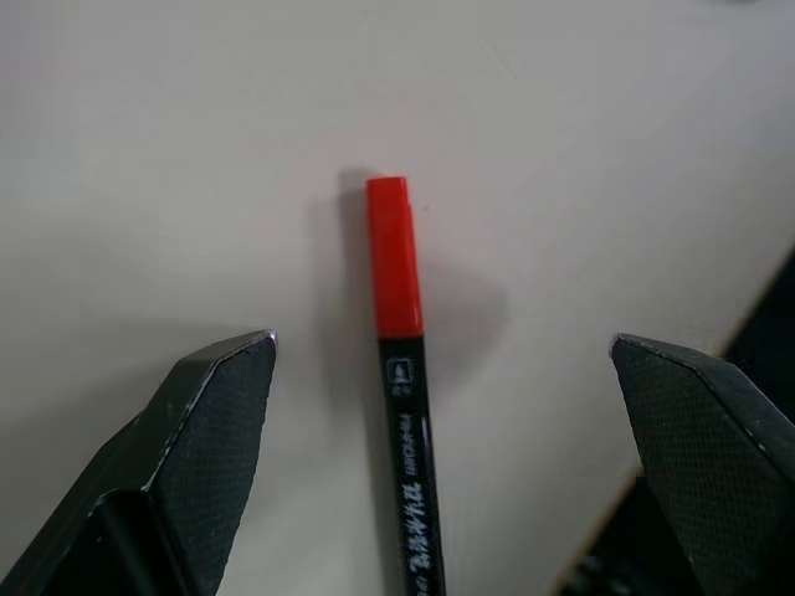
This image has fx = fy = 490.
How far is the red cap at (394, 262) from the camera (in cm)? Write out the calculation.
True span: about 3.6 cm
Opposite edges: (386, 177), (401, 337)
Span in the image = sqrt((401 - 386)^2 + (337 - 177)^2) = 161 px
Depth = focal length * true span / span in the image = 490 * 3.6 / 161 = 11.0 cm
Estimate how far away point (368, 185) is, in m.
0.11
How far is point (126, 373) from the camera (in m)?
0.09
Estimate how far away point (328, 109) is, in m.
0.11
